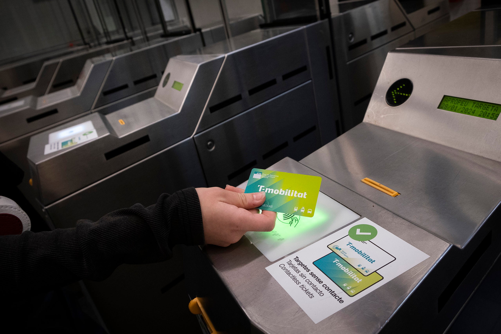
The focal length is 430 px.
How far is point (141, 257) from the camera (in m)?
0.552
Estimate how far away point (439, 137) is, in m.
0.634
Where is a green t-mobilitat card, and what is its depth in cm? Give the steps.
Position in the image: (285, 191)
Edges: (248, 181), (315, 199)
Size in the image = sqrt((315 - 248)^2 + (199 - 181)^2) = 69 px
Real size: about 9.0 cm
Distance from the camera = focal length * real size / size in the image = 430 * 9.0 / 69 = 56.1 cm
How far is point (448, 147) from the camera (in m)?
0.621
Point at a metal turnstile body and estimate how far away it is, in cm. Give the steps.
Position in the image: (196, 126)
Edges: (38, 194), (326, 66)
Size in the image = sqrt((326 - 38)^2 + (194 - 66)^2) = 315 px
Real size: about 74.2 cm
Distance from the camera = focal length * real size / size in the image = 430 * 74.2 / 315 = 101.3 cm
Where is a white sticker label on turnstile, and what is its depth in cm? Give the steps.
Position in the image: (344, 267)
Edges: (284, 288), (410, 245)
Size in the image = sqrt((410 - 284)^2 + (288 - 245)^2) = 133 px
Real size: about 14.6 cm
Distance from the camera = focal length * real size / size in the image = 430 * 14.6 / 133 = 47.2 cm
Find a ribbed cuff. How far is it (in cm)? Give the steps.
Position in the image: (187, 219)
Edges: (186, 244), (188, 187)
Size in the image = sqrt((188 - 186)^2 + (244 - 187)^2) = 57 px
Real size: about 7.1 cm
Distance from the camera = focal length * real size / size in the image = 430 * 7.1 / 57 = 53.6 cm
